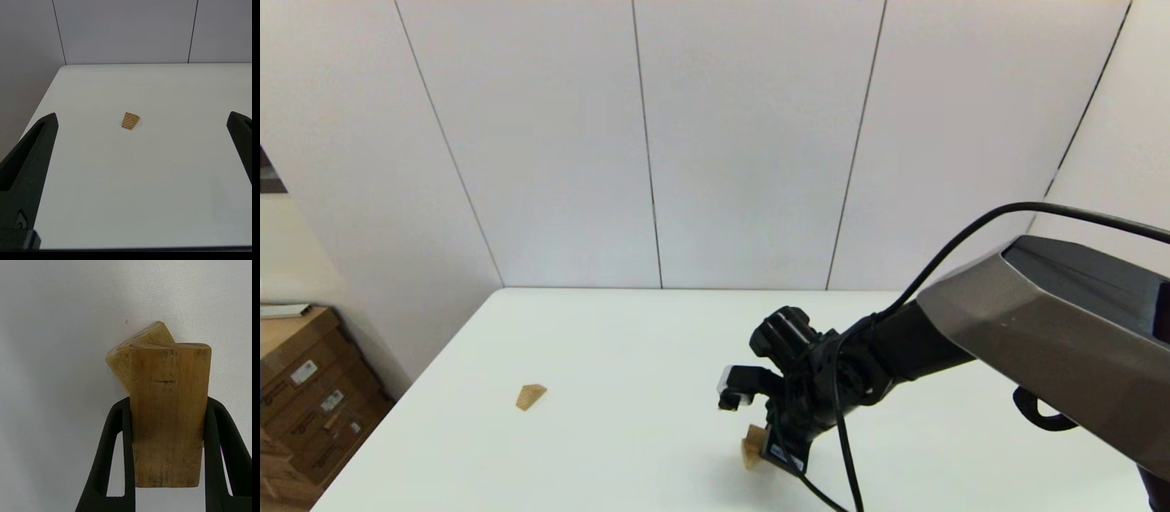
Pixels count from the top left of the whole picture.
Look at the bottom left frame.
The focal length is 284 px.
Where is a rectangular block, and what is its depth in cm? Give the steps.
Position in the image: (168, 418)
Edges: (131, 414), (204, 415)
Size in pixels = √((204 − 131)² + (415 − 414)²) = 73 px
Real size ≈ 3.1 cm
Depth = focal length × real size / size in pixels = 284 × 3.1 / 73 = 12.1 cm
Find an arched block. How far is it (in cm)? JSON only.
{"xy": [137, 349], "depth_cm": 11.1}
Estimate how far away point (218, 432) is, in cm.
10.8
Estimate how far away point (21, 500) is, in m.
0.192
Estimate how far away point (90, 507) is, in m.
0.080
